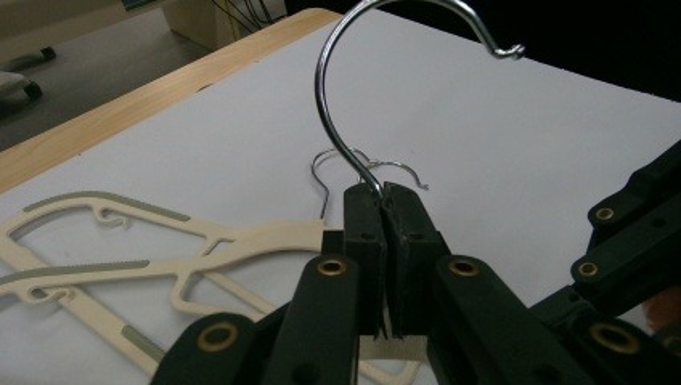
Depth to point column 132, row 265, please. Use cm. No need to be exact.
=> About 22 cm
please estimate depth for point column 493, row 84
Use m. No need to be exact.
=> About 0.35 m
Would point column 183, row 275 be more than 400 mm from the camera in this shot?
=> No
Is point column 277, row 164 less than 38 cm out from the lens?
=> Yes
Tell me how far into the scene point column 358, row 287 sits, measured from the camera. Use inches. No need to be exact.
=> About 3 in
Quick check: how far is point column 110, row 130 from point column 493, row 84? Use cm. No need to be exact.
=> About 40 cm
